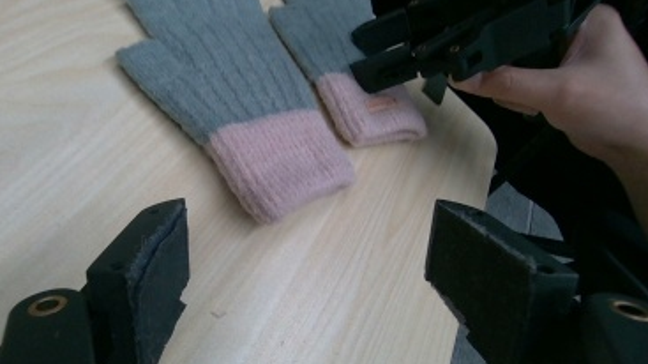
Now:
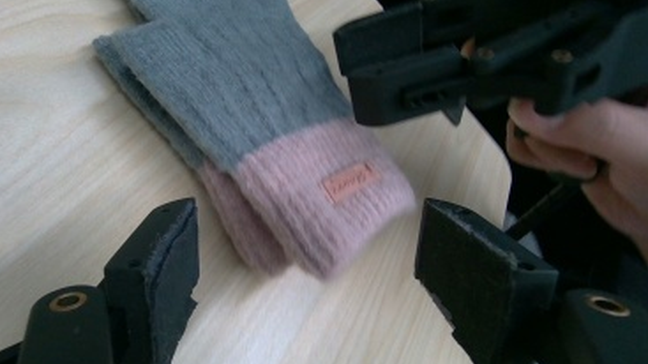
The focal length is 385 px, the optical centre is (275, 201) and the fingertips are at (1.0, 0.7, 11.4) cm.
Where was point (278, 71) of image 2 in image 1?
[250, 73]
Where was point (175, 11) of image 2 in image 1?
[171, 28]
